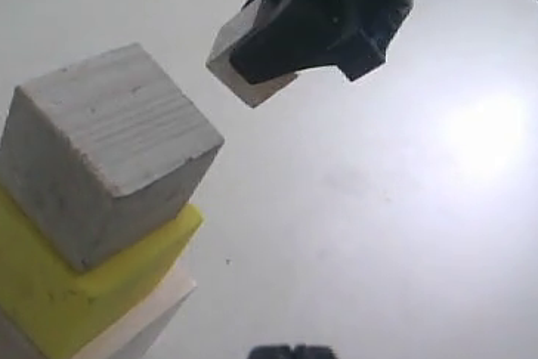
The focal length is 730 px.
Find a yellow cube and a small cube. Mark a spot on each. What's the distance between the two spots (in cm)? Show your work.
Yellow cube: at (62, 306), depth ≈ 26.5 cm
Small cube: at (105, 149), depth ≈ 22.8 cm
Difference across the image ≈ 6.0 cm
Depth difference = 26.5 - 22.8 = 3.7 cm
Distance = sqrt(difference across the image^2 + depth difference^2) = sqrt(6.0^2 + 3.7^2) = 7.0 cm
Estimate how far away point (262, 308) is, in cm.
44.9
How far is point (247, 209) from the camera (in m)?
0.49
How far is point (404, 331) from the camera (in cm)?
48.8
